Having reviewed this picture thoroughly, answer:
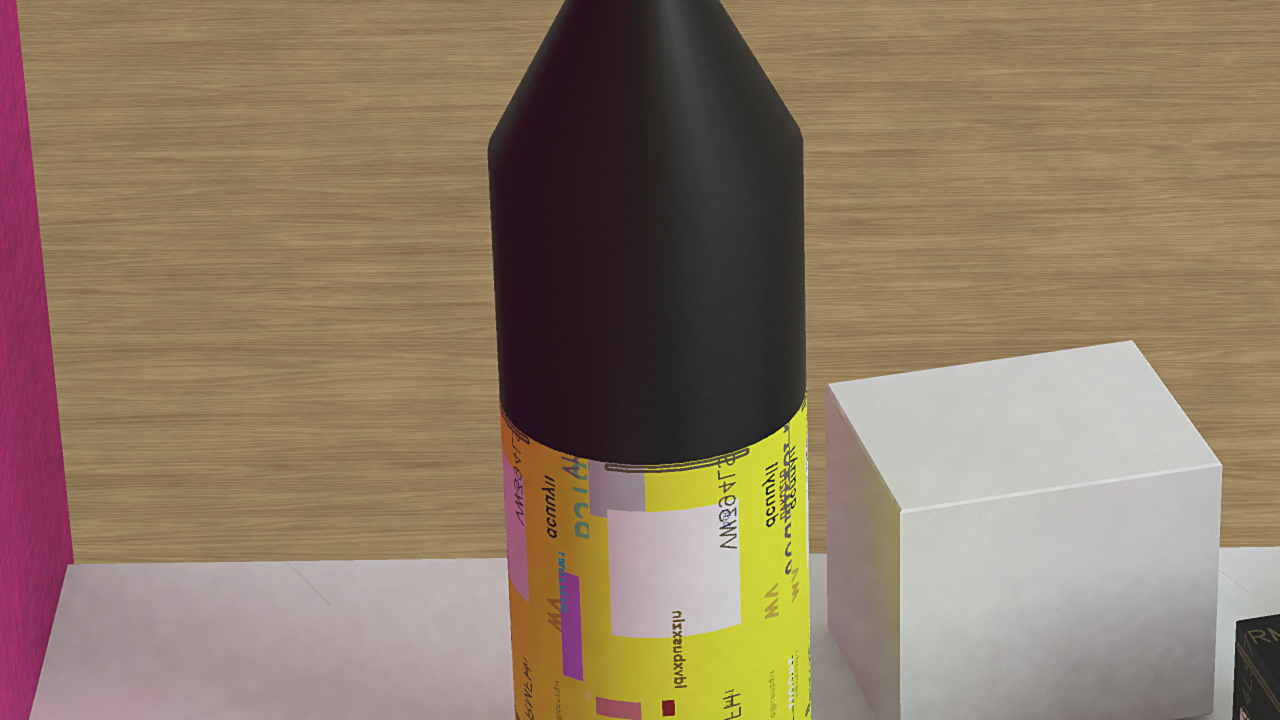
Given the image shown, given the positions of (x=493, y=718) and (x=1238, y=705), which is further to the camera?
(x=493, y=718)

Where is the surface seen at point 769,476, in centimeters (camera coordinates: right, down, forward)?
(3.7, 3.3, 128.3)

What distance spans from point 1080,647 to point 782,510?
15.2cm

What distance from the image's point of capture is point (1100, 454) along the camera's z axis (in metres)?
1.391

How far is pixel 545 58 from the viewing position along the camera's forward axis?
4.086 feet

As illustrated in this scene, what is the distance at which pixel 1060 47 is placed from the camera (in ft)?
10.852

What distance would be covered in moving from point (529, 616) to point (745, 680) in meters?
0.065

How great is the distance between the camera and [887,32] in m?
3.339

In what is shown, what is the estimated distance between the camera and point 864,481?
4.602 feet

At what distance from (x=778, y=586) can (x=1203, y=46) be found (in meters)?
2.053

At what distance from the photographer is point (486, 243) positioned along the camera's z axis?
3.059 m

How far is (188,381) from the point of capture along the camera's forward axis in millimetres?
2901

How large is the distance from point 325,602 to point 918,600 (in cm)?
22.4

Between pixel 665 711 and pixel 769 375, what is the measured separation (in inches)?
4.20

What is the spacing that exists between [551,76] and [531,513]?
0.132m

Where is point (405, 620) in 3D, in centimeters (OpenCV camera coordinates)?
(-7.7, 8.5, 149.1)

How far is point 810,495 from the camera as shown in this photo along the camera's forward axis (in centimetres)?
275.2

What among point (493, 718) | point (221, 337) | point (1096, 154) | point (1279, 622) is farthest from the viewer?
point (1096, 154)

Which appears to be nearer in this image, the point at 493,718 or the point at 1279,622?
the point at 1279,622

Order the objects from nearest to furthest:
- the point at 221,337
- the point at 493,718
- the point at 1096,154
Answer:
the point at 493,718
the point at 221,337
the point at 1096,154

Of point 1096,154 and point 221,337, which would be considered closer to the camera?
point 221,337

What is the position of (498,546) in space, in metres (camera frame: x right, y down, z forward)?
(-0.084, 0.111, 2.710)

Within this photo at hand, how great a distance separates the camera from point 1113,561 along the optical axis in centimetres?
139.1
